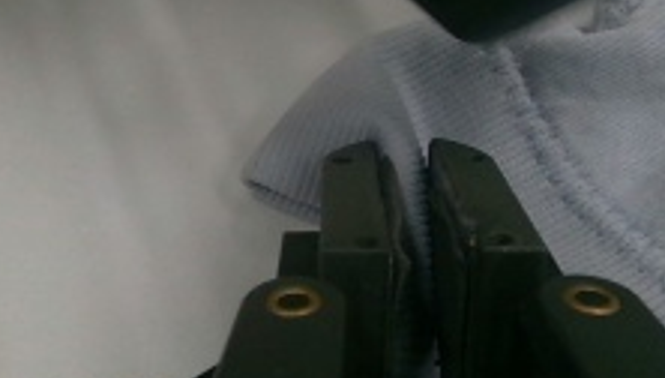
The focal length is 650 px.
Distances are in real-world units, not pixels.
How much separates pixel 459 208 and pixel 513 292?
0.043ft

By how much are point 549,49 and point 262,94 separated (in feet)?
0.18

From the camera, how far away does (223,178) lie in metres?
0.12

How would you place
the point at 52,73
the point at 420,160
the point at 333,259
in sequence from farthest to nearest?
the point at 52,73, the point at 420,160, the point at 333,259

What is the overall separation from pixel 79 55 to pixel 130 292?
2.03 inches

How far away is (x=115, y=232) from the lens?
11.2 centimetres

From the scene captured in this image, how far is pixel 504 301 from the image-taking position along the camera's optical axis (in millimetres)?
72

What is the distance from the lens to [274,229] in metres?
0.10

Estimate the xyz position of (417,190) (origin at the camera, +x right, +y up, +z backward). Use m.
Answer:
(0.013, 0.000, -0.095)

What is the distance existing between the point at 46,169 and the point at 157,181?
0.02 m

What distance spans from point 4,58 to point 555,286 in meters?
0.11

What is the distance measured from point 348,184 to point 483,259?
0.02 m

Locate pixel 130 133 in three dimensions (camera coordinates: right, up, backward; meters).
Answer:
(-0.038, 0.010, -0.122)

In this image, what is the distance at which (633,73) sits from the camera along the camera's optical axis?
10.1 cm

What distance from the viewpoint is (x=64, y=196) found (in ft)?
0.38

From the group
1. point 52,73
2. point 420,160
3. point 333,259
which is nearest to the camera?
point 333,259

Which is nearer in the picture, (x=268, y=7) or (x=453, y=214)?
(x=453, y=214)

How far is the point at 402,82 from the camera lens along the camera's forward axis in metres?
0.10

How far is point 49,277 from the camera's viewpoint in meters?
0.11

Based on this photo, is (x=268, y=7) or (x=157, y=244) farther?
(x=268, y=7)

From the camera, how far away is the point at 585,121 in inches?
3.93

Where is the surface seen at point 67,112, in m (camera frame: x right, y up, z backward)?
(-0.050, 0.014, -0.123)
